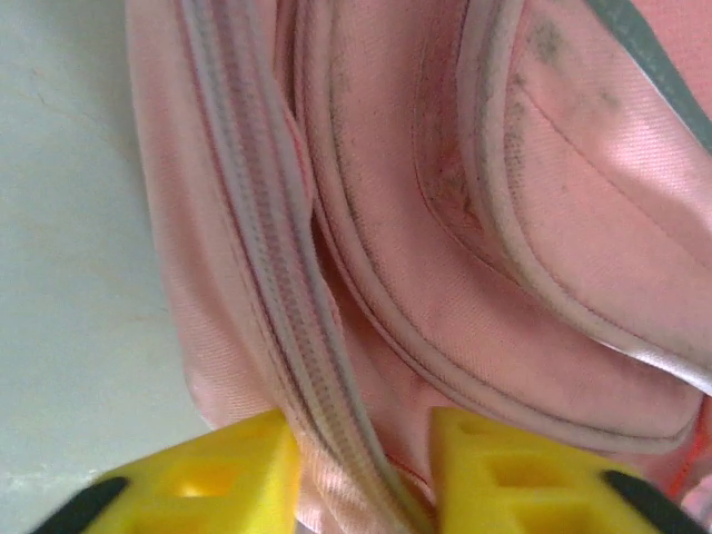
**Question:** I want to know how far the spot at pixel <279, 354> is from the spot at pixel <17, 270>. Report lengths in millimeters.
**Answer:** 84 mm

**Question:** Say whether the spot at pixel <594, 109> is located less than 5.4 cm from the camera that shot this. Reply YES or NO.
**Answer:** NO

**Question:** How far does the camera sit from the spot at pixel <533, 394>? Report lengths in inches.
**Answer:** 4.5 in

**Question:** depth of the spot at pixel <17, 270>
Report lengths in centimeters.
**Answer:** 11.0 cm

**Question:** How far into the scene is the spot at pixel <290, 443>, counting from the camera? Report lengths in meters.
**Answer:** 0.078 m

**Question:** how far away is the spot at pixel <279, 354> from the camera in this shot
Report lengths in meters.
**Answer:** 0.072 m

